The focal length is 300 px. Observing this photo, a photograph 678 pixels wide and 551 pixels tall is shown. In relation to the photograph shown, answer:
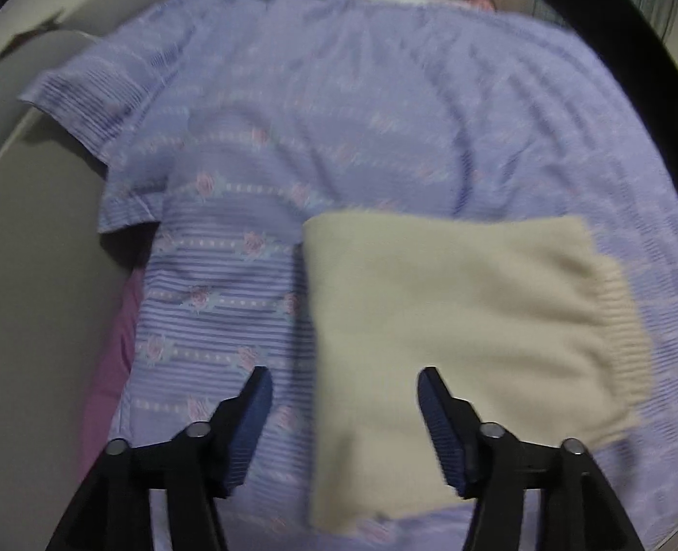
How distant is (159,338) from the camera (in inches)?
9.16

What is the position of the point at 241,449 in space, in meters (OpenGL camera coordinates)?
(-0.029, -0.051, -0.074)

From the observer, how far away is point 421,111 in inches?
13.04

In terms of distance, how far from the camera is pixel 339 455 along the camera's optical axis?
0.174m

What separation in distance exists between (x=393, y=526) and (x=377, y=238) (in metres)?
0.249

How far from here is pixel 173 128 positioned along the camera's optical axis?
270mm

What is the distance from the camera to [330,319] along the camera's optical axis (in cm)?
20.4

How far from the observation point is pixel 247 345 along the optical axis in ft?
0.834

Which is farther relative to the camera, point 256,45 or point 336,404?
point 256,45

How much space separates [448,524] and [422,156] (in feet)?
1.215

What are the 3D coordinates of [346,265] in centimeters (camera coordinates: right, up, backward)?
(0.6, 0.8, -22.6)

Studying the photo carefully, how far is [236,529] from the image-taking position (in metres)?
0.183

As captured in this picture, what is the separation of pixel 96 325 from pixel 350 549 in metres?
0.389

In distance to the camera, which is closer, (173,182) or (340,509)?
(340,509)

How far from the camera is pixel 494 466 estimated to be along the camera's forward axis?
56 millimetres

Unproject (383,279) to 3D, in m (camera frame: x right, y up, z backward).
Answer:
(0.033, -0.003, -0.224)

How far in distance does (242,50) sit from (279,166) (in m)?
0.229

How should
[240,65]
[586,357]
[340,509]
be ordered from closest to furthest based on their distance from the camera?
[340,509] → [586,357] → [240,65]

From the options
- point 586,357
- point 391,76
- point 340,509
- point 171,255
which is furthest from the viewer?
point 391,76

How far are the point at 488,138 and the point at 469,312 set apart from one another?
27.4cm

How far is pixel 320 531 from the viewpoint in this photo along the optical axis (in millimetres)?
187

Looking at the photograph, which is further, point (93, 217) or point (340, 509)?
point (93, 217)

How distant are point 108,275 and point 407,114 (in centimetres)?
44.5
